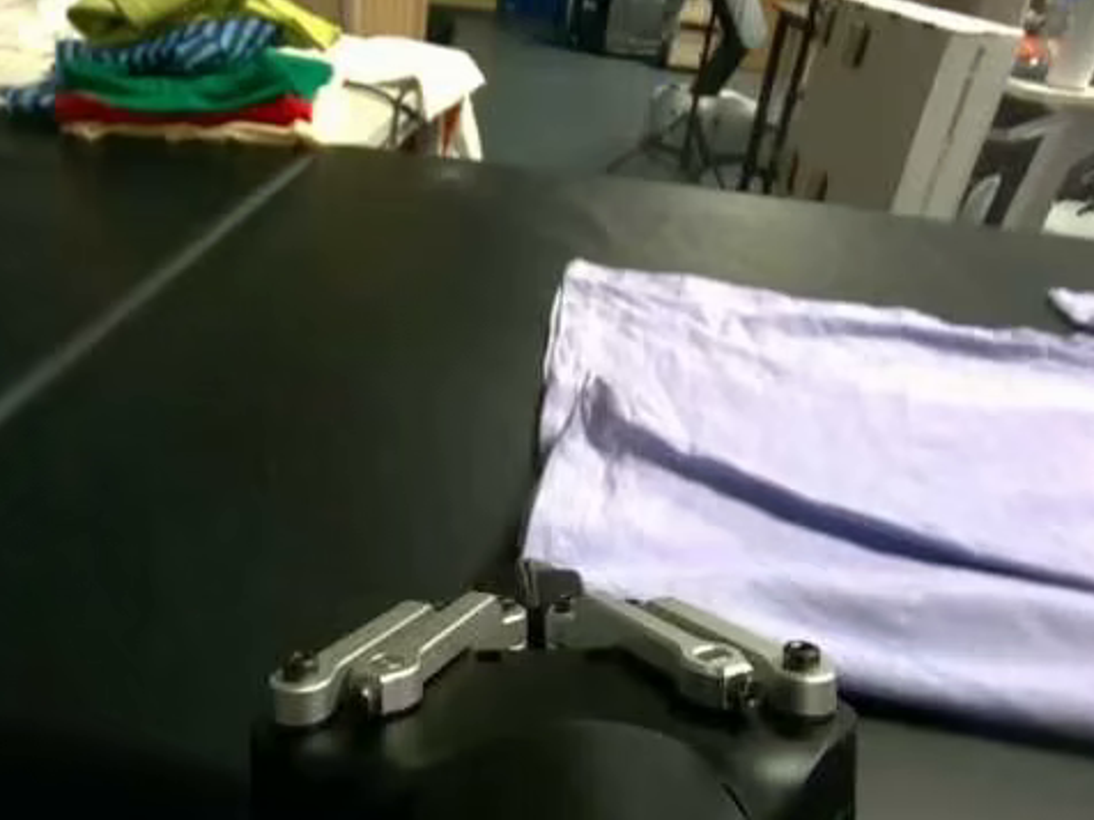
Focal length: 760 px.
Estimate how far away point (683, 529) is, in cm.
29.5
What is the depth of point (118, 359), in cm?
37.6
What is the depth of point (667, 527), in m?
0.295
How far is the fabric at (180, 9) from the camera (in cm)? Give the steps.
Actual span ≈ 22.3 cm
Opposite edges: (72, 9), (309, 11)
Span in pixels = √((309 - 72)² + (11 - 9)²) = 237 px
Distance from the camera = focal length × actual span / span in pixels = 760 × 22.3 / 237 = 71.5 cm
